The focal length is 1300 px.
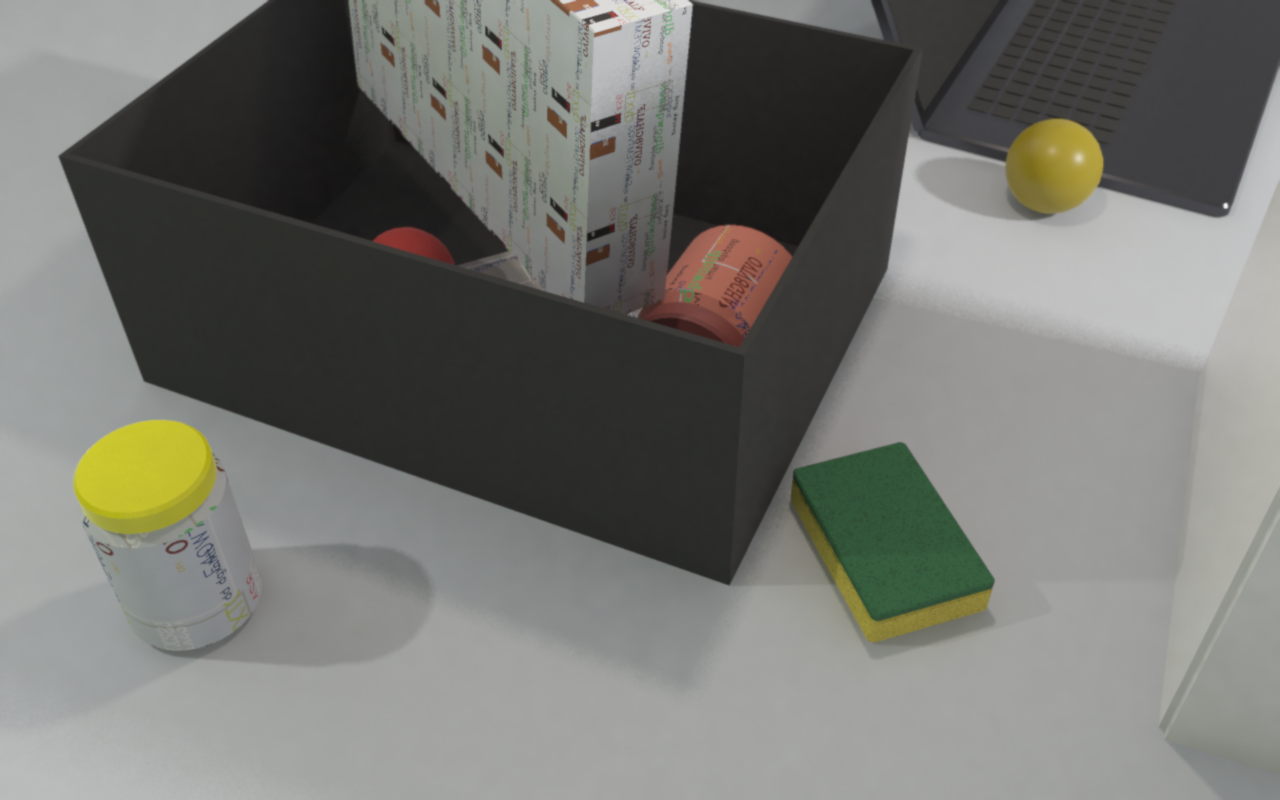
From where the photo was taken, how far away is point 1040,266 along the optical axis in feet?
2.967

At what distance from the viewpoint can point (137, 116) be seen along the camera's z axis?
2.461ft

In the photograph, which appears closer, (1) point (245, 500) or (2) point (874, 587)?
(2) point (874, 587)

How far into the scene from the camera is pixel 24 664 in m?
0.676

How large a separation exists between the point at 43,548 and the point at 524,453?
0.279 metres

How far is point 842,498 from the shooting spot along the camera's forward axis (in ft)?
2.360

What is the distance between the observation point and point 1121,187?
3.153ft

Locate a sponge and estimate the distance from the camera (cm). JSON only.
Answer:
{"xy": [890, 541], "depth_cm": 69.7}

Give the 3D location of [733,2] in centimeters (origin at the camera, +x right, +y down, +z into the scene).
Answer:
(8.5, -36.0, 118.0)

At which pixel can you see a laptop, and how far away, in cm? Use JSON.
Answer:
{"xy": [1104, 76], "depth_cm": 105.9}

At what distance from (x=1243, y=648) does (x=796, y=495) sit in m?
0.247

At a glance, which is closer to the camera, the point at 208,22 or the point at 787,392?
the point at 787,392

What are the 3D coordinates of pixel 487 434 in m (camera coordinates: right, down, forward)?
(-0.083, 0.019, 0.711)

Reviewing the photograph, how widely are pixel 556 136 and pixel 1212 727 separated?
0.431 m

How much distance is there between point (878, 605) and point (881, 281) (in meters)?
0.297

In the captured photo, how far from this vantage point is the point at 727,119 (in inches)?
34.35

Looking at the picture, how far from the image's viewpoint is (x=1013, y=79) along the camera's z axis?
105.6 cm

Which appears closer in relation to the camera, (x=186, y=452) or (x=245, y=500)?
(x=186, y=452)

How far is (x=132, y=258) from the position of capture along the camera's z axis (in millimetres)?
743
